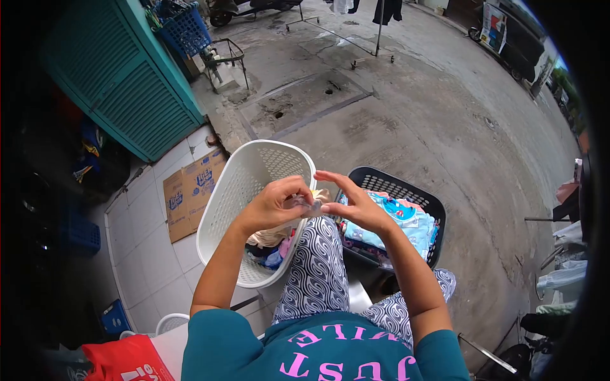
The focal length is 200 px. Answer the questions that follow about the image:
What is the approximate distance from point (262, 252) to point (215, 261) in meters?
0.535

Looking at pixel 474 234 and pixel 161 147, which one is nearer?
pixel 474 234

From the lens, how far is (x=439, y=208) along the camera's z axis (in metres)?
0.603

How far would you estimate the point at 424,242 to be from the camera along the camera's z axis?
21.64 inches

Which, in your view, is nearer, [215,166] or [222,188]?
[222,188]

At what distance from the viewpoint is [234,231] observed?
292mm

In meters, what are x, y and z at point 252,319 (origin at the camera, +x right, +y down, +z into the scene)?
(-0.228, 0.617, 0.838)

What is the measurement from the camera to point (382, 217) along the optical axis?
285 millimetres

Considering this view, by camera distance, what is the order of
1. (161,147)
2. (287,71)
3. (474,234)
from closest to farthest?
(474,234)
(161,147)
(287,71)

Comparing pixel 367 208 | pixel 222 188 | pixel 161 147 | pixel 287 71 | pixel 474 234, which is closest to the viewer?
pixel 367 208

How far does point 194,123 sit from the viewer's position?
4.086 ft

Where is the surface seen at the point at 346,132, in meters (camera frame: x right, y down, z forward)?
(0.332, -0.449, 1.241)

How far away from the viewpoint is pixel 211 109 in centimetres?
127.0

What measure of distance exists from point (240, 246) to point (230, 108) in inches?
54.50

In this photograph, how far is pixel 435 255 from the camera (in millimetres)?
542

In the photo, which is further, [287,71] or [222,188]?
[287,71]

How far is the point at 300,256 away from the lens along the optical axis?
486 mm

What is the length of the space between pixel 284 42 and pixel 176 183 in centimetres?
209.3

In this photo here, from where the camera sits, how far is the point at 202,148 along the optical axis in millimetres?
1273

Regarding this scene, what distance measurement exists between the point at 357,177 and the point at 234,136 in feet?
2.727

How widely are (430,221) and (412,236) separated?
0.114 metres

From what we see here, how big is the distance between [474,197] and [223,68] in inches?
91.10

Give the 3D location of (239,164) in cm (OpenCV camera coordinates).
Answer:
(-20.2, -12.1, 66.2)
